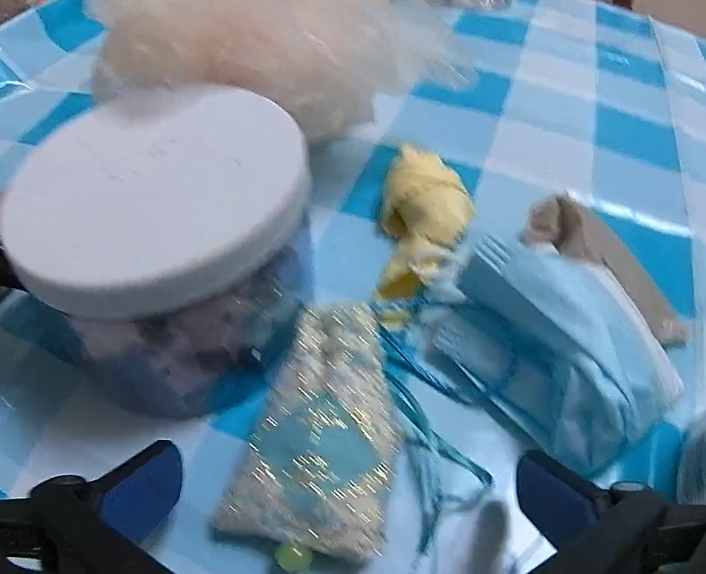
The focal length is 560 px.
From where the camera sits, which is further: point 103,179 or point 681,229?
point 681,229

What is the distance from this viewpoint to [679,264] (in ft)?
0.73

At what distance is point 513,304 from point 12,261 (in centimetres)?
14.7

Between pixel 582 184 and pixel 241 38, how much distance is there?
0.18m

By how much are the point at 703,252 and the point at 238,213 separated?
22.0cm

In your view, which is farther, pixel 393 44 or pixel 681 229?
pixel 681 229

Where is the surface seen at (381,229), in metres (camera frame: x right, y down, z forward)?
(0.012, -0.024, 0.233)

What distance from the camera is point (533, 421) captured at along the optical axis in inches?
6.59

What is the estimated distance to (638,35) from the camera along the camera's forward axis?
1.344 feet

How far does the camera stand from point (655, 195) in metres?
0.26

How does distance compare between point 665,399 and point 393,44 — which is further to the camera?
point 393,44

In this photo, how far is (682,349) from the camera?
194mm

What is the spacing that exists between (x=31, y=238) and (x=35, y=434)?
0.252ft

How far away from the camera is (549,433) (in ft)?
0.53

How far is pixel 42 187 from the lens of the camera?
14.8 cm

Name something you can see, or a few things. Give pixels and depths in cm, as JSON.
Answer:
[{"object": "crumpled yellow cloth", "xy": [425, 209], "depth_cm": 21.3}, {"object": "white-lidded jar", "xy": [155, 209], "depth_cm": 13.9}]

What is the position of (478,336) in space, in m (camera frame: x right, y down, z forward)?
(0.042, 0.016, 0.181)

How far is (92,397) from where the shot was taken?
0.18 m
